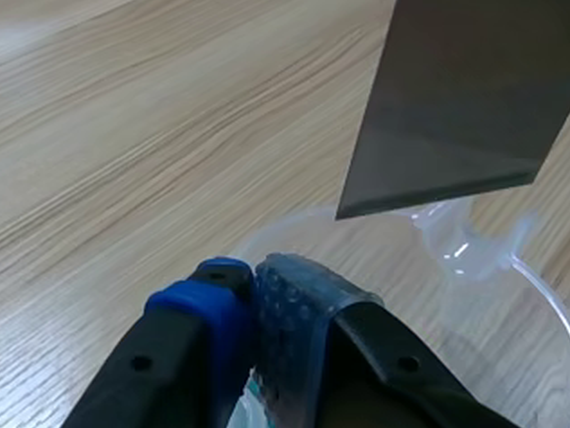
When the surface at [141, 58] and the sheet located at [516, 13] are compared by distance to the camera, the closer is the sheet located at [516, 13].
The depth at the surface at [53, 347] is 263 millimeters.
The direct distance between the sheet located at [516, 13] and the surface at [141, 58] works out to 354 millimeters.
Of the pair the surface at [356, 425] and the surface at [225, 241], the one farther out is the surface at [225, 241].
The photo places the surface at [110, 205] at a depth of 331 millimeters.
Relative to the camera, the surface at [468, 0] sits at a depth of 111 millimeters.
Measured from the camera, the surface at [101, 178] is 345 millimeters away.
